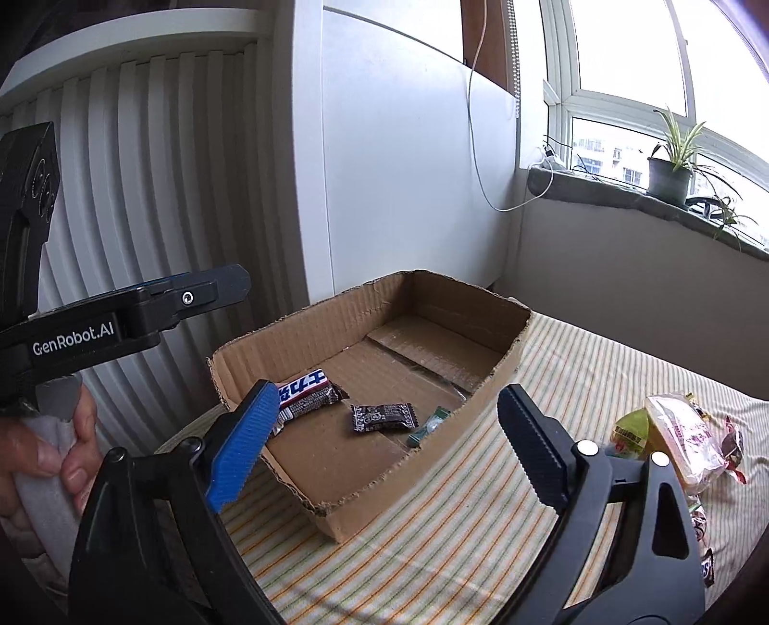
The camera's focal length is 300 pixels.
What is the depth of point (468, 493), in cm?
16.9
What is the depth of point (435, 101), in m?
0.369
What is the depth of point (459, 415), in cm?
17.0
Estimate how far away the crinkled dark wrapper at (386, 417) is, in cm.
23.5
